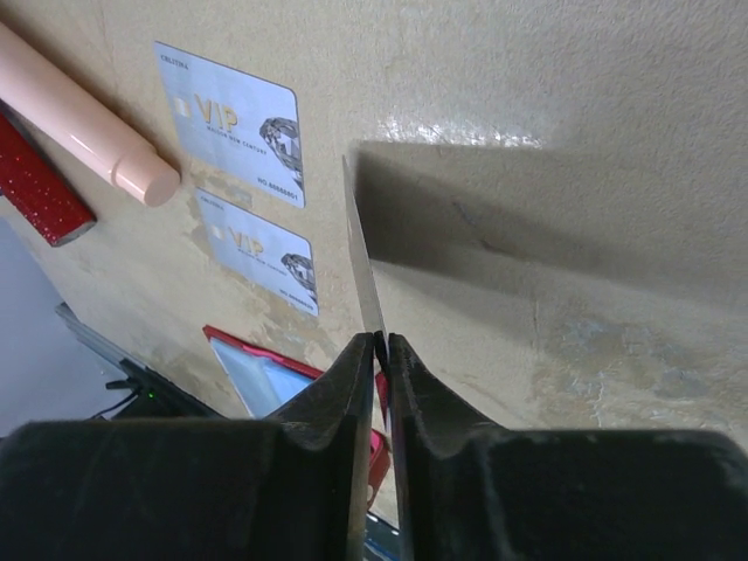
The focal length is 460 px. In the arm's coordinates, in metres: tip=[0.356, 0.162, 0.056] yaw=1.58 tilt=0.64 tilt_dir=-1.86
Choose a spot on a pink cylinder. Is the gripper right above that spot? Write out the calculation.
Pink cylinder: at (35, 88)
Going straight down, the gripper lands at: (447, 273)
Offset right in the picture ≈ -0.232 m
Offset up in the picture ≈ 0.037 m
Picture right, in the arm's axes = (cos(yaw), sin(yaw)) = (cos(1.58), sin(1.58)) = (-0.009, 1.000)
Picture up, in the arm's axes = (-sin(yaw), cos(yaw)) = (-1.000, -0.009)
Move = offset right × picture right + offset up × picture up = -0.232 × (-0.009, 1.000) + 0.037 × (-1.000, -0.009) = (-0.035, -0.232) m
Target = tip + move = (0.356, 0.162) + (-0.035, -0.232) = (0.321, -0.070) m
Distance to move = √((-0.035)² + (-0.232)²) = 0.235 m
Lined up (within 0.02 m)? 0.235 ≥ 0.02, so no
